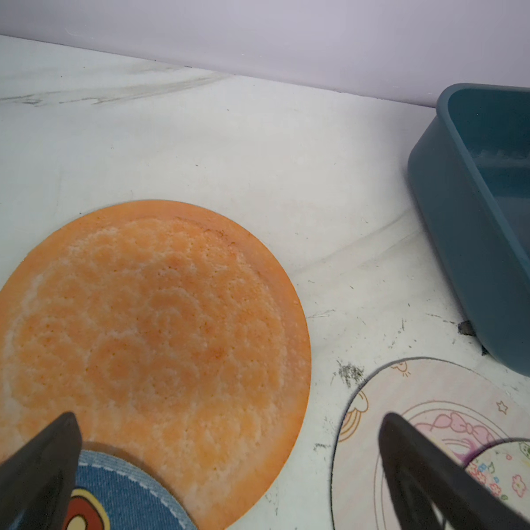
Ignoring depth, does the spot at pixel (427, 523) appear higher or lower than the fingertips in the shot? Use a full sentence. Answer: The spot at pixel (427, 523) is lower in the shot.
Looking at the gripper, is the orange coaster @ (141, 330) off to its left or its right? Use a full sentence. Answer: To reach the orange coaster @ (141, 330), the hand has to go left.
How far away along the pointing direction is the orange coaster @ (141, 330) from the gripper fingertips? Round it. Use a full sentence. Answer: Along where the gripper points, the separation between its tips and the orange coaster @ (141, 330) is 10cm.
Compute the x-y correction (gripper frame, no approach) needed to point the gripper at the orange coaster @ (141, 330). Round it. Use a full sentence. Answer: In the gripper frame, pointing the fingers straight at the orange coaster @ (141, 330) calls for a shift of 6cm to the left and 4cm down.
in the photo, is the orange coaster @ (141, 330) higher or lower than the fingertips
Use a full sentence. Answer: The orange coaster @ (141, 330) is higher in the photo.
